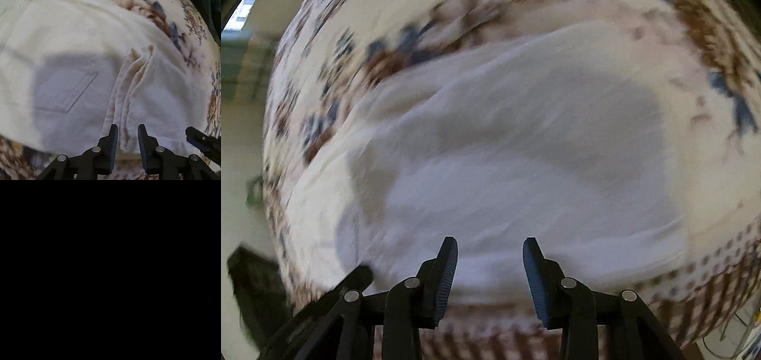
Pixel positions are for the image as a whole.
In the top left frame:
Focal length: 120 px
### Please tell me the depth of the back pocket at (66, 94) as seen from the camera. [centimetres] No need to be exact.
It's roughly 12 cm from the lens.

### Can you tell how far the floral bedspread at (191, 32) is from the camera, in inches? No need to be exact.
Roughly 10 in.

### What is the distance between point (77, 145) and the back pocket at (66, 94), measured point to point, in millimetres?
approx 64 mm

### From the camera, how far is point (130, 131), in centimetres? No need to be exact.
Looks like 13 cm.

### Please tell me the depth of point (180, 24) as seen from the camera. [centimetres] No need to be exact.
Roughly 23 cm from the viewpoint.

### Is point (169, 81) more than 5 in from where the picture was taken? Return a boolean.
true

